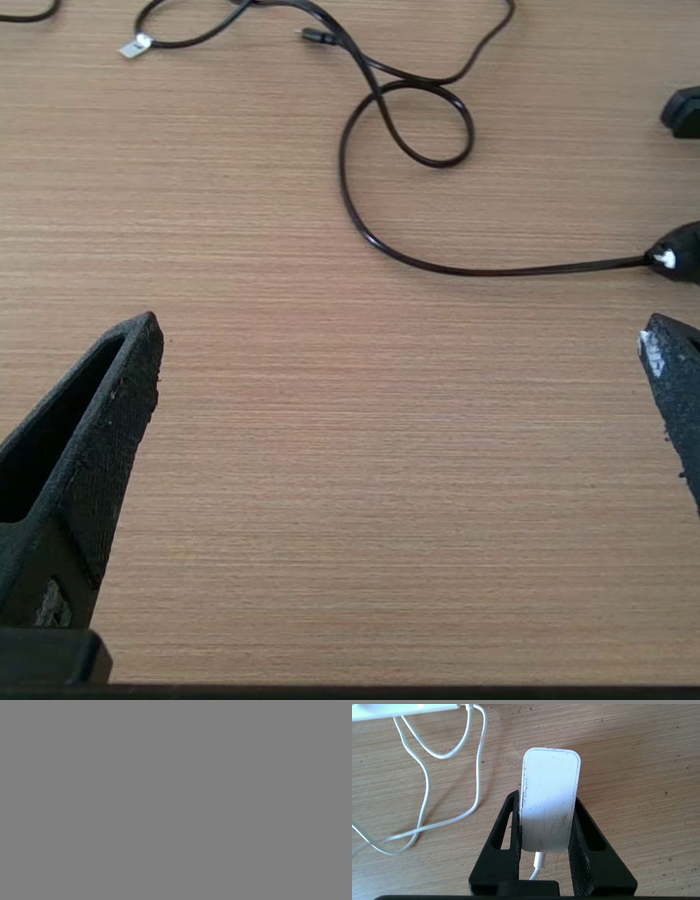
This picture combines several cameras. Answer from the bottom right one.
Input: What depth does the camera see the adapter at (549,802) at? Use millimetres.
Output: 101mm
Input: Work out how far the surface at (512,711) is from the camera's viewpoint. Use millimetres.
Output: 153mm
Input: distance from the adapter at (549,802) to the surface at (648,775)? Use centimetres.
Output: 11.1cm
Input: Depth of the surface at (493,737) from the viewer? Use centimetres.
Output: 15.3cm
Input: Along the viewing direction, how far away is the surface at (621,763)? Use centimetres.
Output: 15.5cm
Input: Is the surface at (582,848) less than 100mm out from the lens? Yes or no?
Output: yes
